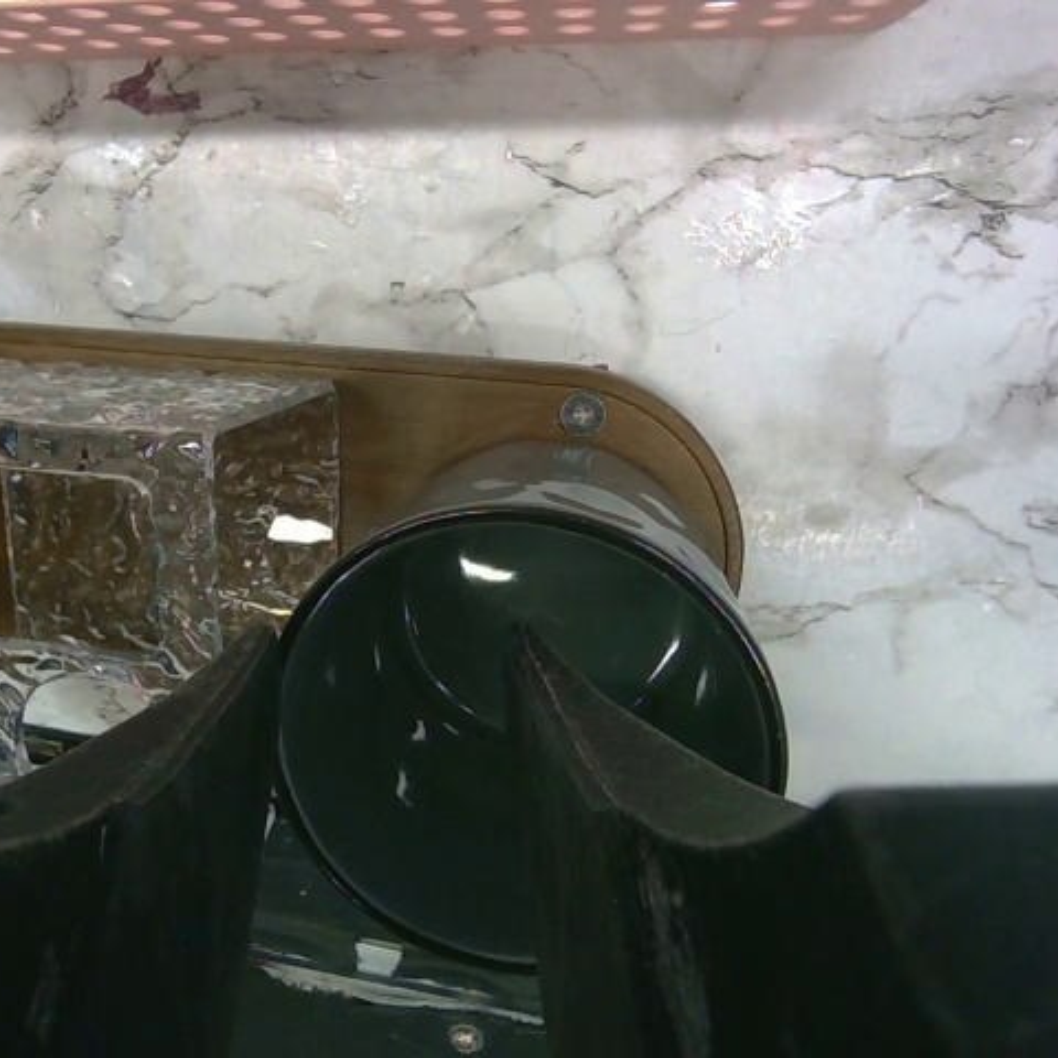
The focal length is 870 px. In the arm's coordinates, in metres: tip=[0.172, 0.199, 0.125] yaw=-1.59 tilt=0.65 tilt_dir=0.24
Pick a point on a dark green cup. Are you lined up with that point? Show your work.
Dark green cup: pixel (402, 726)
Where the gripper would land, going straight down: (466, 540)
Offset right in the picture ≈ -0.010 m
Offset up in the picture ≈ -0.038 m
Picture right, in the arm's axes = (cos(yaw), sin(yaw)) = (cos(-1.59), sin(-1.59)) = (-0.019, -1.000)
Picture up, in the arm's axes = (-sin(yaw), cos(yaw)) = (1.000, -0.019)
Move = offset right * picture right + offset up * picture up = -0.010 * (-0.019, -1.000) + (-0.038) * (1.000, -0.019) = (-0.038, 0.011) m
Goal = tip + move = (0.172, 0.199) + (-0.038, 0.011) = (0.134, 0.210) m
Distance to move = sqrt((-0.038)^2 + 0.011^2) = 0.040 m
Lined up (within 0.02 m)? 0.040 >= 0.02, so no
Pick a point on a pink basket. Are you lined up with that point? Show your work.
Pink basket: pixel (23, 38)
Where the gripper would land, going straight down: (466, 540)
Offset right in the picture ≈ -0.106 m
Offset up in the picture ≈ 0.123 m
Picture right, in the arm's axes = (cos(yaw), sin(yaw)) = (cos(-1.59), sin(-1.59)) = (-0.019, -1.000)
Picture up, in the arm's axes = (-sin(yaw), cos(yaw)) = (1.000, -0.019)
Move = offset right * picture right + offset up * picture up = -0.106 * (-0.019, -1.000) + 0.123 * (1.000, -0.019) = (0.125, 0.104) m
Goal = tip + move = (0.172, 0.199) + (0.125, 0.104) = (0.297, 0.303) m
Distance to move = sqrt(0.125^2 + 0.104^2) = 0.163 m
Lined up (within 0.02 m)? 0.163 >= 0.02, so no
